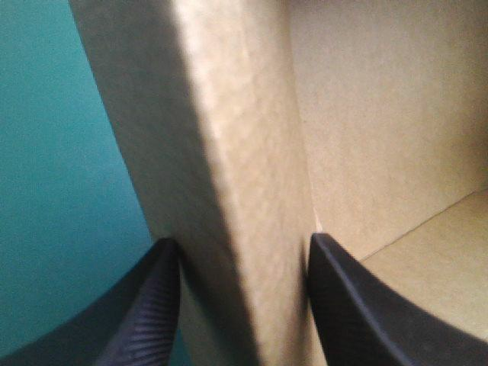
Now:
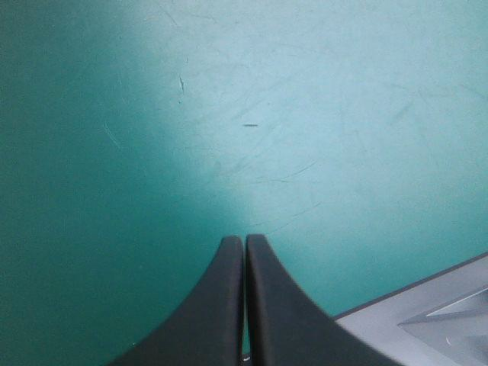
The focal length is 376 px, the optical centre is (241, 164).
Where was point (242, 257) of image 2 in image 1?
on the gripper
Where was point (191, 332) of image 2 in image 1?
on the gripper
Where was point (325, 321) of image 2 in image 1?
on the gripper
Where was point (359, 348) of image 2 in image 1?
on the gripper
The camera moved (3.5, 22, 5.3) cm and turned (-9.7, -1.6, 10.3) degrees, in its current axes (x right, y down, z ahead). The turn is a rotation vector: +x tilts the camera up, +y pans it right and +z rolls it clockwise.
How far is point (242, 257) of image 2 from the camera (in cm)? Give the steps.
Match in image 1: it moves with the camera, so can't triangulate
Depth by eye: about 10.1 cm
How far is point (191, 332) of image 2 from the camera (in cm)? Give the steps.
Match in image 1: it moves with the camera, so can't triangulate
Depth by eye: about 6.8 cm
